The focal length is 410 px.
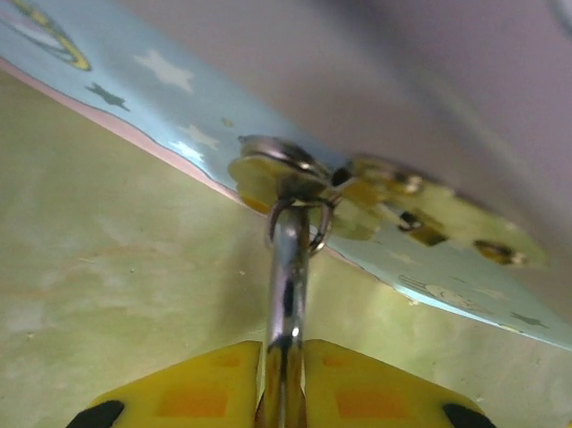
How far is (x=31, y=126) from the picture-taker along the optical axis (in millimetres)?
73

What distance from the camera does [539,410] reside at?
174mm

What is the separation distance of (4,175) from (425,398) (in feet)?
0.267

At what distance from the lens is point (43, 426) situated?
0.257 feet

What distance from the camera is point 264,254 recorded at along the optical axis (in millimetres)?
101

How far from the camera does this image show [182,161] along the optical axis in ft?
0.287

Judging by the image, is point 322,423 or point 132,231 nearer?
point 322,423

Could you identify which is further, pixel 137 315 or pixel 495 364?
pixel 495 364

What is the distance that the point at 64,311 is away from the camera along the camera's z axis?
0.258 ft

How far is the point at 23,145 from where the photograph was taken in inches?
2.87

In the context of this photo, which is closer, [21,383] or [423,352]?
[21,383]

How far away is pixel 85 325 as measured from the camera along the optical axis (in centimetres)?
8.1

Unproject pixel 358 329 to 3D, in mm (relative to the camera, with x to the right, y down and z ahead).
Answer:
(21, 33, 119)

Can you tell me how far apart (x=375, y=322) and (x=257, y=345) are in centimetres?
4.8

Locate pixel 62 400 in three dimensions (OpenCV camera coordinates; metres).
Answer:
(-0.044, 0.037, 0.080)

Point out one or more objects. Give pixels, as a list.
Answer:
- padlock [288,269]
